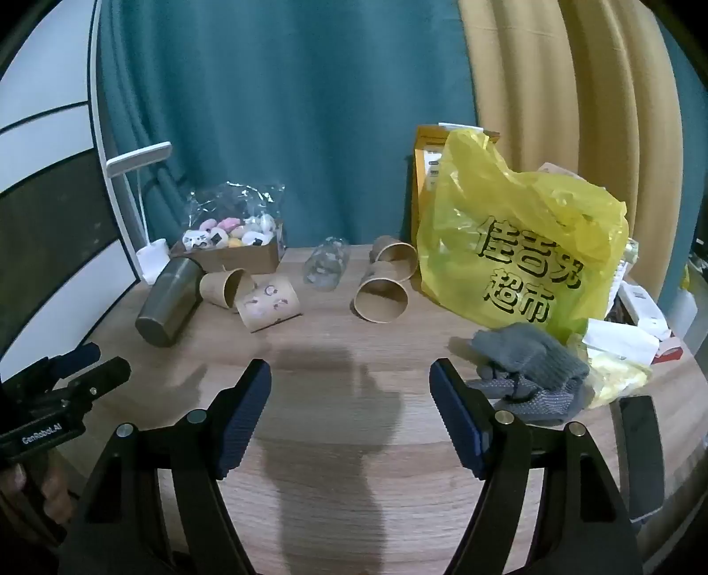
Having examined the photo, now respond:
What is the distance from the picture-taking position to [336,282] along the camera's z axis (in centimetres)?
47.7

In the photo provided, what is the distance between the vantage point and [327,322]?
1.307 feet

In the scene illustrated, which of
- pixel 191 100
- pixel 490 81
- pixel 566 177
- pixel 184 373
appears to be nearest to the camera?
pixel 566 177

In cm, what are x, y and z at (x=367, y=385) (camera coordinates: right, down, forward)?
(1.9, 10.7, 29.8)

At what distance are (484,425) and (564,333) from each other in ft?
0.98

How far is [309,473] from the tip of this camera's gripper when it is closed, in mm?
162

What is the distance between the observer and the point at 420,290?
1.461 feet

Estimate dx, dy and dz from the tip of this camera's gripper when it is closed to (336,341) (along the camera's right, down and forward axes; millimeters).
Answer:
(-20, 31, 234)

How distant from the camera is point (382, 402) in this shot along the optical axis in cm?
27.7

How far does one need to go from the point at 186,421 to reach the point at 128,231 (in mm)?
714

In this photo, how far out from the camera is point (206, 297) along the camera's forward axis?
0.43 m

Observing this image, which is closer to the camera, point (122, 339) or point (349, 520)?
point (349, 520)

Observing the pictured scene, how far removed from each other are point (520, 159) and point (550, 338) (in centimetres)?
41.6

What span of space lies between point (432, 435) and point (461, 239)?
0.26m

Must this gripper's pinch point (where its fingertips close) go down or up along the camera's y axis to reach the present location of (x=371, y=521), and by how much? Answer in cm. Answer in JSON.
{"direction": "down", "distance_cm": 15.7}

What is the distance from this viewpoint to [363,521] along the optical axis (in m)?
0.17

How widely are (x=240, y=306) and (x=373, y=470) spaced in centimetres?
27.1

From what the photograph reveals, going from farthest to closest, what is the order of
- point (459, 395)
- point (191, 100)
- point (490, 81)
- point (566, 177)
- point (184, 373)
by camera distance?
point (191, 100)
point (490, 81)
point (184, 373)
point (566, 177)
point (459, 395)

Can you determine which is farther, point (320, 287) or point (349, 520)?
point (320, 287)

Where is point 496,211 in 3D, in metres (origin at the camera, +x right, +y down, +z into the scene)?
(0.199, -0.109, 0.324)

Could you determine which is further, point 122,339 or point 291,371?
point 122,339

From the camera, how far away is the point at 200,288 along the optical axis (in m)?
0.43

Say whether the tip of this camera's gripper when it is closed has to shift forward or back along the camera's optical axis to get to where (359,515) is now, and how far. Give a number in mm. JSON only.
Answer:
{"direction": "forward", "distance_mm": 45}

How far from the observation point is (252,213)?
0.53 metres

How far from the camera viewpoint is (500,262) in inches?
13.11

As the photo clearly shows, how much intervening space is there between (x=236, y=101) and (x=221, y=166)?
14.9 centimetres

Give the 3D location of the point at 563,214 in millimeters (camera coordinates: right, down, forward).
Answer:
(231, -82, 220)
